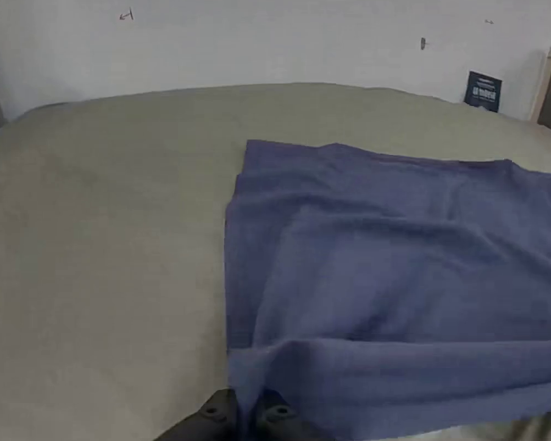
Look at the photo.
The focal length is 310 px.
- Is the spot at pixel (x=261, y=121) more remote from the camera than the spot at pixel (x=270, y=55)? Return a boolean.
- False
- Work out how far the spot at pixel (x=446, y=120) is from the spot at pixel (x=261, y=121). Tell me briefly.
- Best guess: 500 millimetres.
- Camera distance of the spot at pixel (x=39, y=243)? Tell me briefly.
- Estimated at 301 millimetres.
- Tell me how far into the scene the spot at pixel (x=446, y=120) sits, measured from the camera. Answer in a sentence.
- I'd estimate 732 millimetres.
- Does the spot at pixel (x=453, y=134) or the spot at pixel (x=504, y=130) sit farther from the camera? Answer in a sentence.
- I'd go with the spot at pixel (x=504, y=130).
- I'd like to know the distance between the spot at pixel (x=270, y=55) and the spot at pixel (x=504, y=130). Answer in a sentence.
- I'd say 754 millimetres.
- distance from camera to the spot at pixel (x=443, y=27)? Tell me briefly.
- Close to 869 millimetres.
